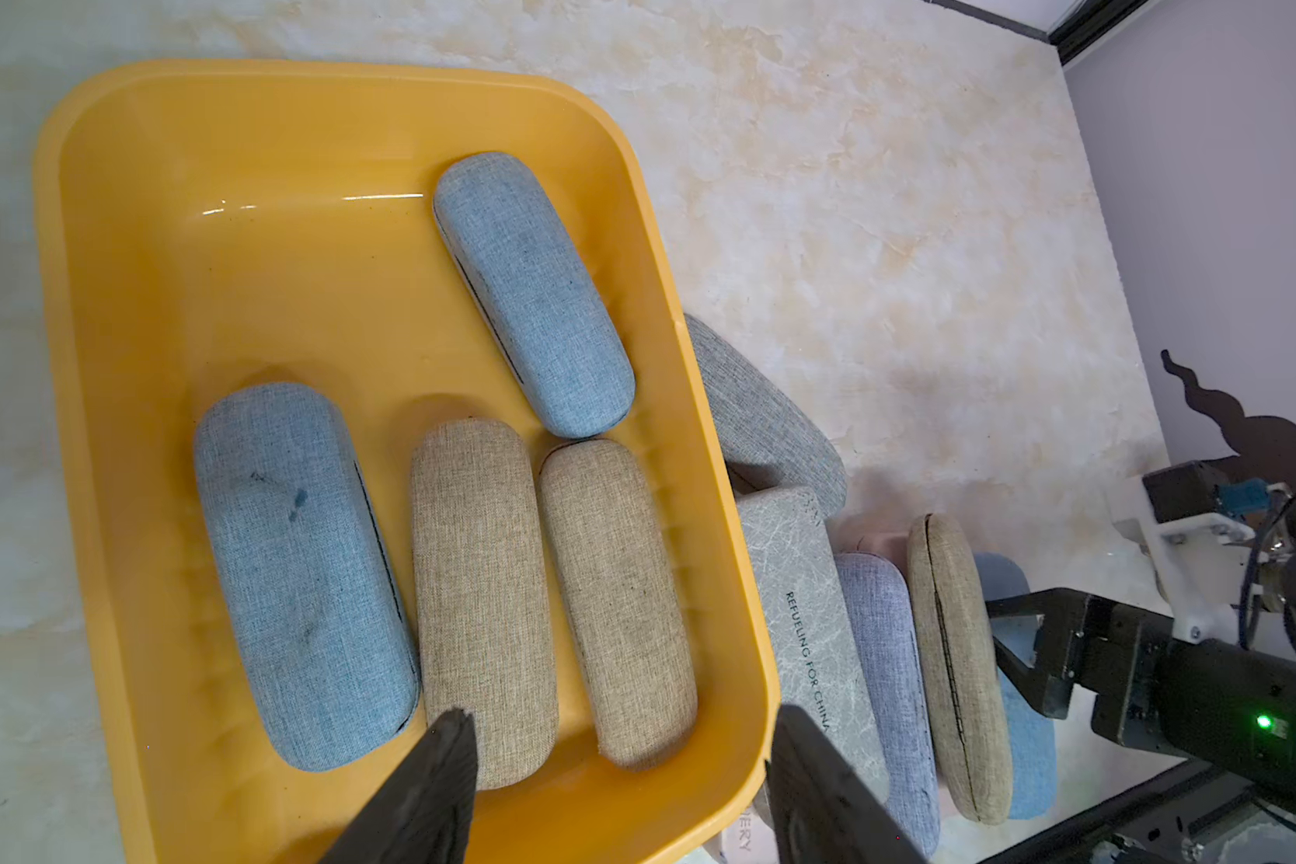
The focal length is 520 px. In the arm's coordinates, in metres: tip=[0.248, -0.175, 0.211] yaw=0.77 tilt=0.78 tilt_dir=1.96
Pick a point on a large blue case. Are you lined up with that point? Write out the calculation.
Large blue case: at (301, 573)
Going straight down, the gripper lands at: (496, 652)
Offset right in the image ≈ -0.082 m
Offset up in the image ≈ 0.032 m
Image right, in the arm's axes = (cos(yaw), sin(yaw)) = (cos(0.77), sin(0.77)) = (0.718, 0.696)
Image up, in the arm's axes = (-sin(yaw), cos(yaw)) = (-0.696, 0.718)
Move = offset right * image right + offset up * image up = -0.082 * (0.718, 0.696) + 0.032 * (-0.696, 0.718) = (-0.081, -0.034) m
Target = tip + move = (0.248, -0.175) + (-0.081, -0.034) = (0.167, -0.209) m
Distance to move = sqrt((-0.081)^2 + (-0.034)^2) = 0.088 m
Lined up (within 0.02 m)? 0.088 >= 0.02, so no
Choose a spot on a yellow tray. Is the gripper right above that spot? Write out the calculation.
Yellow tray: at (106, 486)
Going straight down, the gripper lands at: (496, 652)
Offset right in the image ≈ -0.141 m
Offset up in the image ≈ 0.059 m
Image right, in the arm's axes = (cos(yaw), sin(yaw)) = (cos(0.77), sin(0.77)) = (0.718, 0.696)
Image up, in the arm's axes = (-sin(yaw), cos(yaw)) = (-0.696, 0.718)
Move = offset right * image right + offset up * image up = -0.141 * (0.718, 0.696) + 0.059 * (-0.696, 0.718) = (-0.142, -0.056) m
Target = tip + move = (0.248, -0.175) + (-0.142, -0.056) = (0.106, -0.231) m
Distance to move = sqrt((-0.142)^2 + (-0.056)^2) = 0.153 m
Lined up (within 0.02 m)? 0.153 >= 0.02, so no
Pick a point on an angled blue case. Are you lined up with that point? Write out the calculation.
Angled blue case: at (533, 294)
Going straight down, the gripper lands at: (496, 652)
Offset right in the image ≈ 0.010 m
Offset up in the image ≈ 0.166 m
Image right, in the arm's axes = (cos(yaw), sin(yaw)) = (cos(0.77), sin(0.77)) = (0.718, 0.696)
Image up, in the arm's axes = (-sin(yaw), cos(yaw)) = (-0.696, 0.718)
Move = offset right * image right + offset up * image up = 0.010 * (0.718, 0.696) + 0.166 * (-0.696, 0.718) = (-0.108, 0.126) m
Target = tip + move = (0.248, -0.175) + (-0.108, 0.126) = (0.140, -0.049) m
Distance to move = sqrt((-0.108)^2 + 0.126^2) = 0.166 m
Lined up (within 0.02 m)? 0.166 >= 0.02, so no
